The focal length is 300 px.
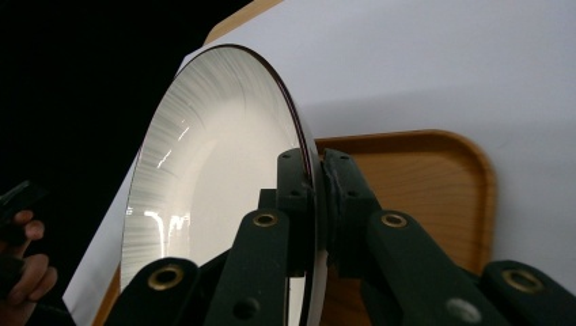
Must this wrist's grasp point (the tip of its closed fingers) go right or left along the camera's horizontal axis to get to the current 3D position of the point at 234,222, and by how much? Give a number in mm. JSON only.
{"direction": "left", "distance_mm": 38}

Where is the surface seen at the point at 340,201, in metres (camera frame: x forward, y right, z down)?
(0.079, 0.014, 0.010)

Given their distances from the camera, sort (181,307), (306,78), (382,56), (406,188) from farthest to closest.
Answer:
(306,78)
(382,56)
(406,188)
(181,307)

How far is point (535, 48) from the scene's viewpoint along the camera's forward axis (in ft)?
0.51

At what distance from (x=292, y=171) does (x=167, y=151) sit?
135 millimetres

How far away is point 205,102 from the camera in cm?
17.9

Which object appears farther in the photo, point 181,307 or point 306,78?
point 306,78

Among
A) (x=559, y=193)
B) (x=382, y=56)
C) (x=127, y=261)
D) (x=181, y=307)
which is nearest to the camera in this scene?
(x=181, y=307)

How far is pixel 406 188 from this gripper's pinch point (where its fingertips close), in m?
0.08

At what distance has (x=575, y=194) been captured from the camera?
121mm

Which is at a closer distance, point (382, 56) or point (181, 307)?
point (181, 307)

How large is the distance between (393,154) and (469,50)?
80 mm

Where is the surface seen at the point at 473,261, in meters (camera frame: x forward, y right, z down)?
(0.130, 0.083, 0.044)

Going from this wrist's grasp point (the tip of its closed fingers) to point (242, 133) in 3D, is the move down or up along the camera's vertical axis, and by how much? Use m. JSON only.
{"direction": "up", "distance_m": 0.022}

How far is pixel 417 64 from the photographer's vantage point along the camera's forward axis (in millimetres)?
204

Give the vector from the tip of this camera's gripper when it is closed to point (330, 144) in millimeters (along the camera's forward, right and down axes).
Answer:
(100, 22, -19)

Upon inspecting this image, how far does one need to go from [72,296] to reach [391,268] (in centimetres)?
59.7

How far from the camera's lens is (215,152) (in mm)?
178

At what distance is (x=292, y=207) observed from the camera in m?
0.07

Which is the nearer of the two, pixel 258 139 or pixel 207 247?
pixel 258 139

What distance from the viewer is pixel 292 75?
11.99 inches

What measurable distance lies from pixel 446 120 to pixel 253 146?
0.373 feet

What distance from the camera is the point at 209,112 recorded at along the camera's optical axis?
17.9 centimetres

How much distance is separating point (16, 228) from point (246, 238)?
0.40 meters

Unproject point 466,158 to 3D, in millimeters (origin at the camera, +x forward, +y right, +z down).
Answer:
(148, 90, -2)

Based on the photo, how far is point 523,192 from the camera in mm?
133

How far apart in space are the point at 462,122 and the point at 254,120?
0.381 ft
